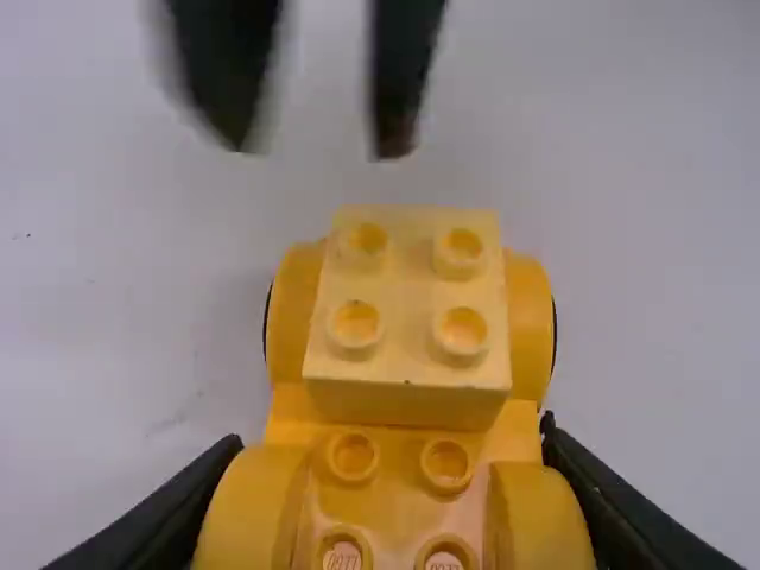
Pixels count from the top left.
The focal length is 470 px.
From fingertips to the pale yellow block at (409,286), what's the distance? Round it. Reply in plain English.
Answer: The gap between the jaw tips and the pale yellow block at (409,286) is about 4 cm.
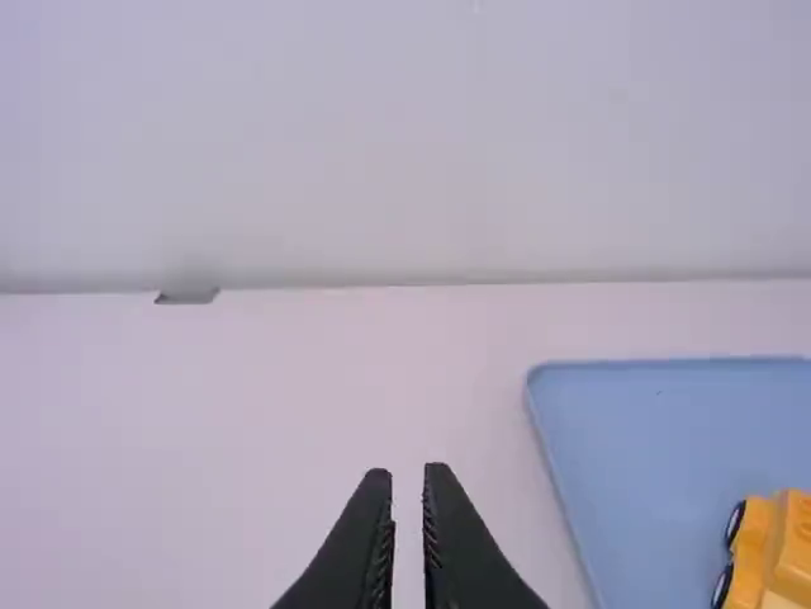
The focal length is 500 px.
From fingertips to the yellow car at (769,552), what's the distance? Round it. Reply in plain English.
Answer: The gap between the jaw tips and the yellow car at (769,552) is about 26 cm.
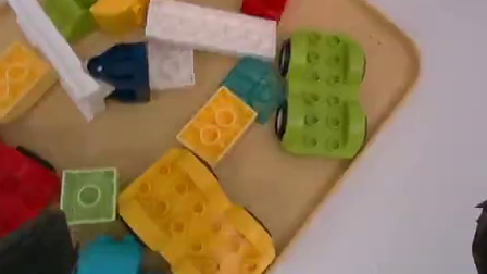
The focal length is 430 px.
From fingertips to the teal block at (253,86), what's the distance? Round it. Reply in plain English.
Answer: The gap between the jaw tips and the teal block at (253,86) is about 22 cm.
